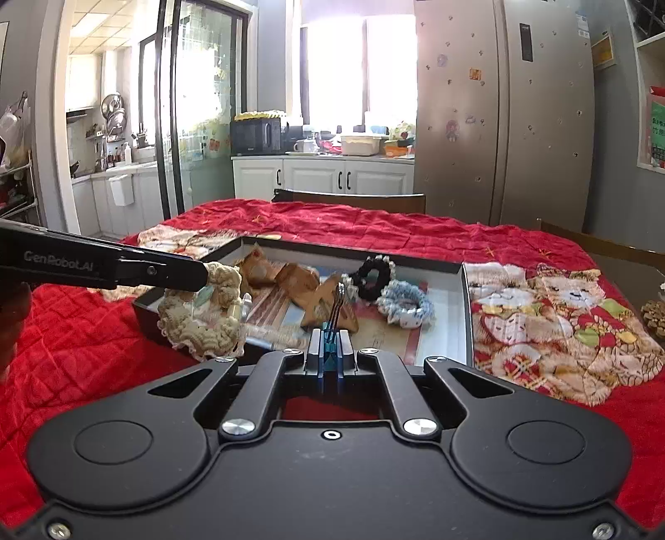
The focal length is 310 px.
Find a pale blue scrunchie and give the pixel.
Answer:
(405, 305)

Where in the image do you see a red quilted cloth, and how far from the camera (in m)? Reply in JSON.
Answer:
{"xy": [83, 332], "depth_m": 0.276}

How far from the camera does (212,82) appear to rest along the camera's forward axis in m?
1.966

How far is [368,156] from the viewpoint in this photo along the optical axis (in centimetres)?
182.7

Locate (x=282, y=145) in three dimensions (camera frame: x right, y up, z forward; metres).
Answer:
(-0.334, 0.807, 2.039)

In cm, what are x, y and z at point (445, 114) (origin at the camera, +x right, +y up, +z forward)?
(52.8, 67.8, 124.1)

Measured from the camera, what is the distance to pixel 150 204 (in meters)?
2.392

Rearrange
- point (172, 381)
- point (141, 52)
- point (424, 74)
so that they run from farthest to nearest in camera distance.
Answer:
point (141, 52) > point (424, 74) > point (172, 381)

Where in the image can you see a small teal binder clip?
[331,357]

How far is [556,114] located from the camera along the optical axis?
1.021 m

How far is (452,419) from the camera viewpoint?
0.206ft

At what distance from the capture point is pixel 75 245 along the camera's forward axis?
0.303 feet

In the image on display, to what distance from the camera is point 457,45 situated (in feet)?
3.539

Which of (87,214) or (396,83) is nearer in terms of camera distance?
(396,83)

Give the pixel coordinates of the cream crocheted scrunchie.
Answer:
(204, 316)

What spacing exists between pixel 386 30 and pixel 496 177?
1.485 m

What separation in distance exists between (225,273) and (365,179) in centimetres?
177.7

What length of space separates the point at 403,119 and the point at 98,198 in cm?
331.7

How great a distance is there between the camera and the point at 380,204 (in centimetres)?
88.3

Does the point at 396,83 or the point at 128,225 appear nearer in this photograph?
the point at 396,83

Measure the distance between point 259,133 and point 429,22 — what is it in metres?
1.387
